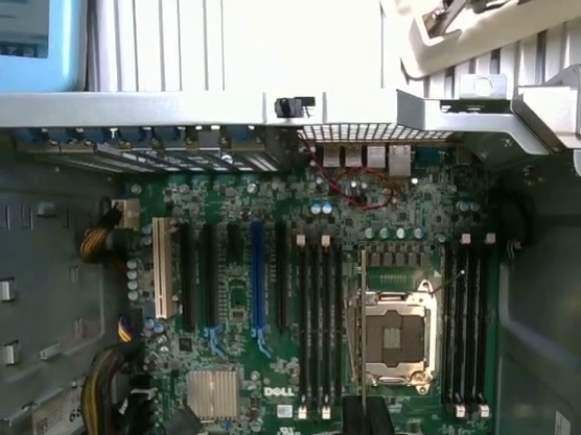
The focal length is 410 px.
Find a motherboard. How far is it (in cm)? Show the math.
Position in the image: (249, 263)
Opposite edges: (145, 331), (495, 289)
Apparent size = sqrt((495 - 145)**2 + (331 - 289)**2) = 353 px
Physical size ~ 30.8 cm
Depth = focal length * physical size / apparent size = 410 * 30.8 / 353 = 35.8 cm
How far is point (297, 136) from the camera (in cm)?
30.7
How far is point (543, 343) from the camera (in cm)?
27.9
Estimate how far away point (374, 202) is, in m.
0.353
